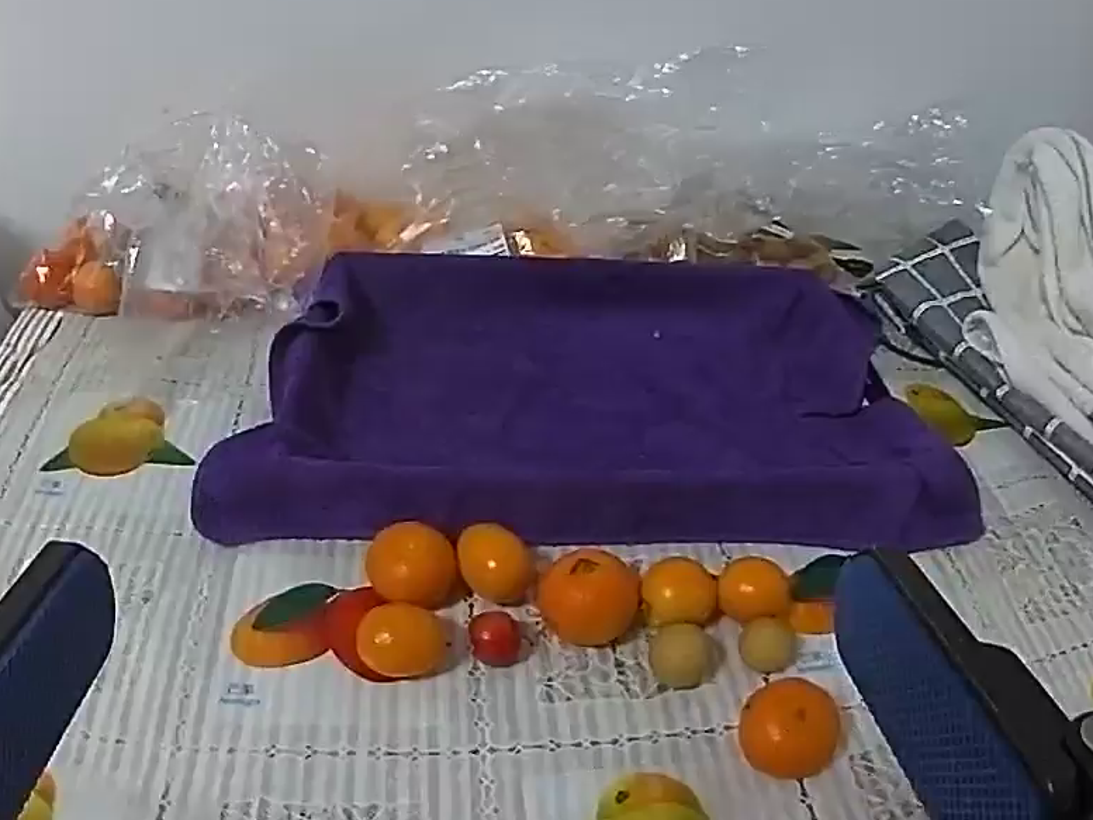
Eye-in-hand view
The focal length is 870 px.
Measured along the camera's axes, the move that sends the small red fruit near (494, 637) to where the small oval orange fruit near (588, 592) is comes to 0.038 m to the right, 0.019 m up and 0.002 m forward.
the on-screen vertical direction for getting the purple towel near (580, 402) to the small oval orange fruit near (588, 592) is down
